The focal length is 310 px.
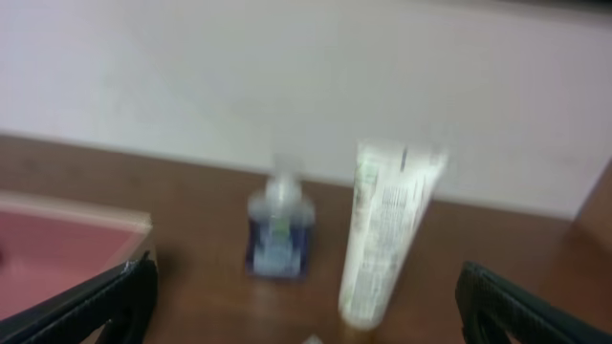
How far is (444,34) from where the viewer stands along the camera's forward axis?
1.681 ft

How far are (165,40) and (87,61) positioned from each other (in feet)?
0.548

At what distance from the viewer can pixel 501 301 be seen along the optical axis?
0.072 metres

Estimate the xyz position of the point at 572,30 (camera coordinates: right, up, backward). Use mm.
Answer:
(435, 228, -498)

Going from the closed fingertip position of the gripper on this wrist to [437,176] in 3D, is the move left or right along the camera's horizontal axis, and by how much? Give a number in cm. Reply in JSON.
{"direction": "right", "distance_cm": 11.2}

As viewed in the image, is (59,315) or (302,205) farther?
(302,205)

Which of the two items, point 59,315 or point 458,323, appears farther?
point 458,323

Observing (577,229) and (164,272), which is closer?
(164,272)

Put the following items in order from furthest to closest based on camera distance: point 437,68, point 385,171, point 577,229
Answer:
point 577,229, point 437,68, point 385,171

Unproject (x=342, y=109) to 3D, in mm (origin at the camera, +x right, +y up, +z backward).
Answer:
(73, 114, -576)

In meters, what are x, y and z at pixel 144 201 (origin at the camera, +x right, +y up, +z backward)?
(-0.264, -0.051, -0.516)

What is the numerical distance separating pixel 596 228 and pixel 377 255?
0.591 metres

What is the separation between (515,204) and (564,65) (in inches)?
10.81

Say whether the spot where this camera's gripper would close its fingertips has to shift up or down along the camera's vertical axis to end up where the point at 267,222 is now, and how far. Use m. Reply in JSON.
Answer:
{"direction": "down", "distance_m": 0.023}

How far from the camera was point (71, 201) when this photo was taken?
0.492m

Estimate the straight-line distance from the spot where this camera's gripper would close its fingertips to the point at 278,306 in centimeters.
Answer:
29.8

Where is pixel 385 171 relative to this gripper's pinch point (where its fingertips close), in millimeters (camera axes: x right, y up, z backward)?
(68, 34, -161)

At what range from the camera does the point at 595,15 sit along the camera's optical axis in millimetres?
488

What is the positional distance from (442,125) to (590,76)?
0.812 ft

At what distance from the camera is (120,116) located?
0.622m

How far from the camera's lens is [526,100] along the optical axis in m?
0.546

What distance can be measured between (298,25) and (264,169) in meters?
0.283

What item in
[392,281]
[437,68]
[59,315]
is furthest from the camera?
[437,68]

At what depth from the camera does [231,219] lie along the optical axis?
503 millimetres

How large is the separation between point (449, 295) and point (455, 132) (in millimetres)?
305

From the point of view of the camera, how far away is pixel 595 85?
528 mm

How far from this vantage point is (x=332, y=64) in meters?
0.544
